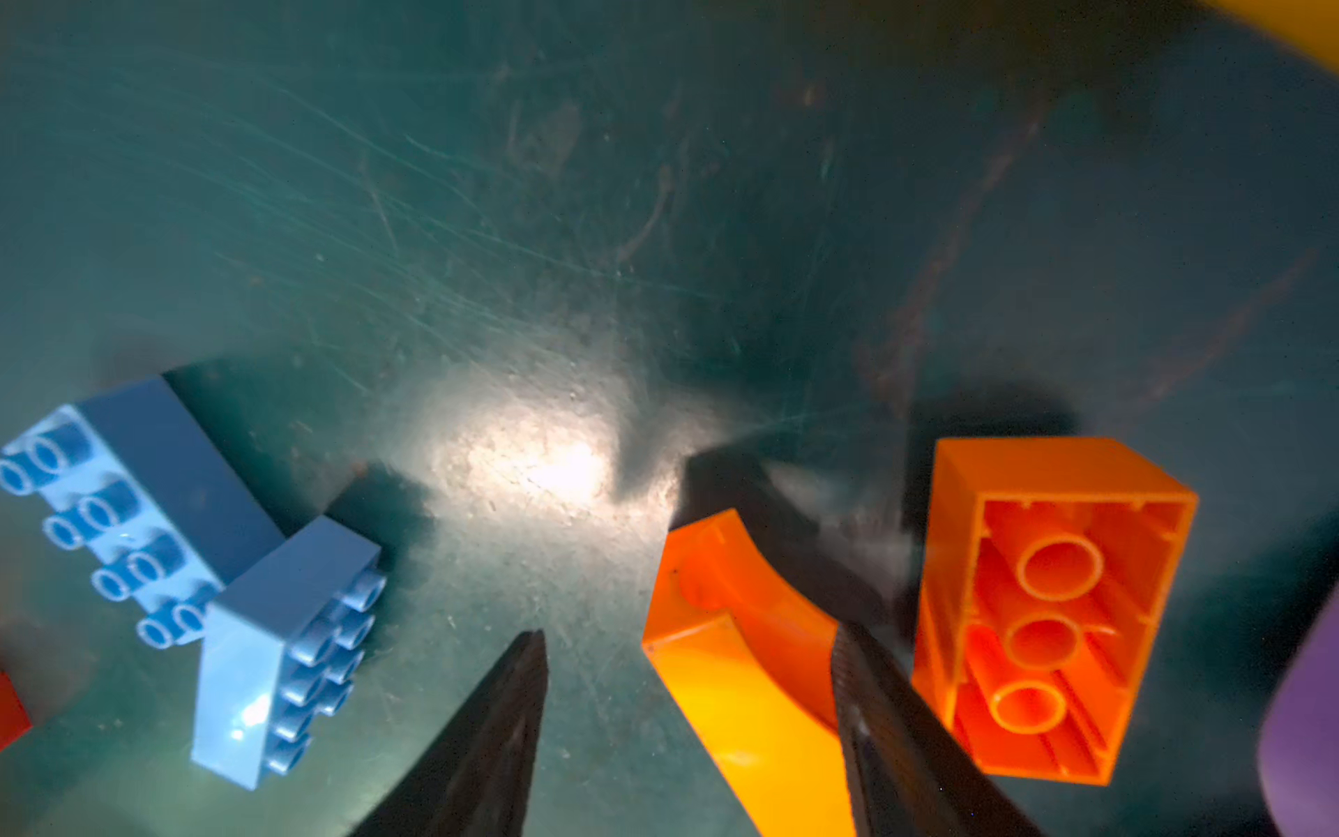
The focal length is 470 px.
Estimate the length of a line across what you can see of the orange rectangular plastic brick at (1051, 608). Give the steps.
True span ≈ 6.7 cm
Opposite edges: (1034, 778), (1070, 438)
Span in pixels = √((1070 − 1034)² + (778 − 438)²) = 342 px
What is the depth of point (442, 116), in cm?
9.3
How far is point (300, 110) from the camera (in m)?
0.097
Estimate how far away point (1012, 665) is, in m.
0.093
